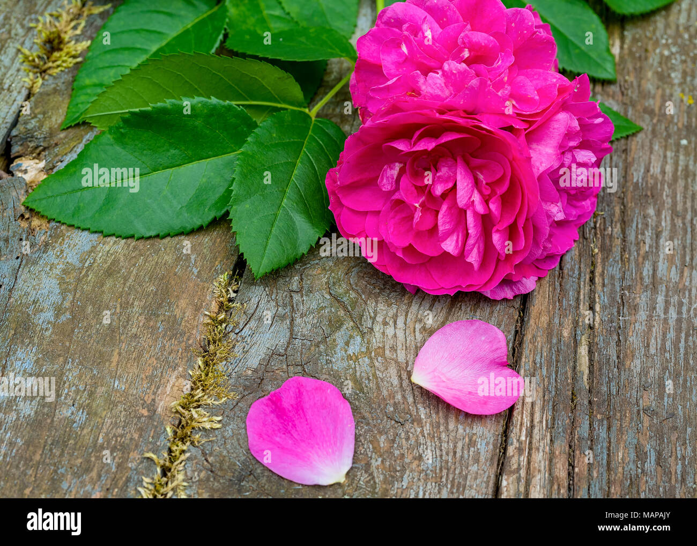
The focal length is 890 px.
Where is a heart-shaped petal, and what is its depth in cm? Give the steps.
Location: (468, 367)
Edges: (424, 344), (520, 394)
Size in the image = √((520 − 424)² + (394 − 344)²) = 108 px
Physical size ≈ 3.0 cm
Distance = focal length × physical size / size in the image = 890 × 3.0 / 108 = 24.7 cm
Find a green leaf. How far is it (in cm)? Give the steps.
Location: (162, 174)
Edges: (43, 213), (304, 115)
Size in the image = √((304 − 43)² + (213 − 115)²) = 279 px
Physical size ≈ 8.3 cm
Distance = focal length × physical size / size in the image = 890 × 8.3 / 279 = 26.5 cm
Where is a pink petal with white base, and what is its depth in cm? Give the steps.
Location: (304, 432)
Edges: (258, 399), (350, 466)
Size in the image = √((350 − 258)² + (466 − 399)²) = 114 px
Physical size ≈ 3.0 cm
Distance = focal length × physical size / size in the image = 890 × 3.0 / 114 = 23.4 cm
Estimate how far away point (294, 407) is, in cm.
23.5
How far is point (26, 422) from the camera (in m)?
0.236
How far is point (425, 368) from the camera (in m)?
0.243
